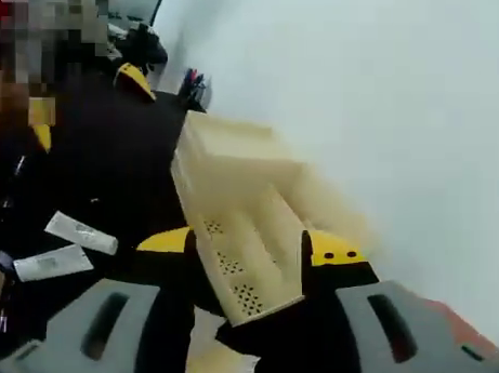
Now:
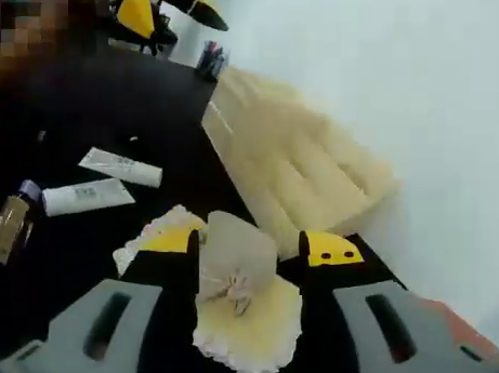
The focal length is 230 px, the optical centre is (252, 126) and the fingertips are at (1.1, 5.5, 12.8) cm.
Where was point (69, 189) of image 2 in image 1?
[34, 260]
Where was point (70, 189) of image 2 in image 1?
[35, 260]
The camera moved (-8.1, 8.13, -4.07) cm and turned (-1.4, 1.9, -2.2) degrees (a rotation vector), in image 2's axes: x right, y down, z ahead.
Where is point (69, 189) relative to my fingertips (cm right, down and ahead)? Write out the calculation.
Same point in image 1: (34, 260)
Lens distortion: too large to triangulate
Depth: about 17.4 cm
Right of the camera: about -18.7 cm
Down from the camera: about 6.5 cm
From the fingertips = (right, down, depth) - fingertips = (-18.7, 6.5, 17.4) - (1.1, 5.5, 12.8) = (-19.8, 1.0, 4.6) cm
Between the fingers? no
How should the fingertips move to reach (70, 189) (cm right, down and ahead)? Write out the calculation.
Same point in image 1: (35, 260)
Lens distortion: too large to triangulate
Depth: about 17.6 cm
Right of the camera: about -18.8 cm
Down from the camera: about 6.6 cm
From the fingertips = (right, down, depth) - fingertips = (-18.8, 6.6, 17.6) - (1.1, 5.5, 12.8) = (-19.9, 1.1, 4.8) cm
Between the fingers? no
